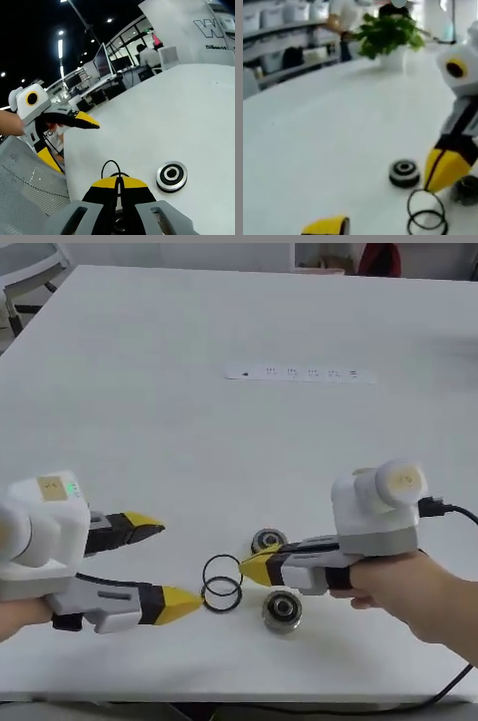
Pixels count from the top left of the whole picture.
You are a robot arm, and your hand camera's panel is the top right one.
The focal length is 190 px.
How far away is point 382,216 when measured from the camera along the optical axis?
0.20 m

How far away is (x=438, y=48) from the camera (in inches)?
70.00

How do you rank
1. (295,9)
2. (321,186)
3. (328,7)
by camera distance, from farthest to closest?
(328,7), (295,9), (321,186)

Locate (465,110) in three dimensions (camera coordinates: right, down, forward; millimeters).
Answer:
(123, -10, 198)

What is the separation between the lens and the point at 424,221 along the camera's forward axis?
177 millimetres

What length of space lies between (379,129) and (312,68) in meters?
2.55

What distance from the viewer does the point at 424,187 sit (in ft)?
0.57

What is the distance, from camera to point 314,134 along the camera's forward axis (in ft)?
1.35

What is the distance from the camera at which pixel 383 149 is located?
0.32 metres

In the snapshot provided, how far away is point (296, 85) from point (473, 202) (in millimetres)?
945

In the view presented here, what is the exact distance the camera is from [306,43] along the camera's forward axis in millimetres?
2701

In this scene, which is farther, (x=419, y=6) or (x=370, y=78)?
(x=419, y=6)

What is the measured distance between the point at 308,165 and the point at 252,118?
0.44 metres

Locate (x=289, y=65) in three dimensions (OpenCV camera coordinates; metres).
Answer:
(-0.920, -0.640, 2.178)

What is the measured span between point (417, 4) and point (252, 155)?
488.0 cm

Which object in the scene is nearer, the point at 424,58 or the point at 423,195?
the point at 423,195

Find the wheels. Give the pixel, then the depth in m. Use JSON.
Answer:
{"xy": [405, 172], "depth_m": 0.230}

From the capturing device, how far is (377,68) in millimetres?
1004
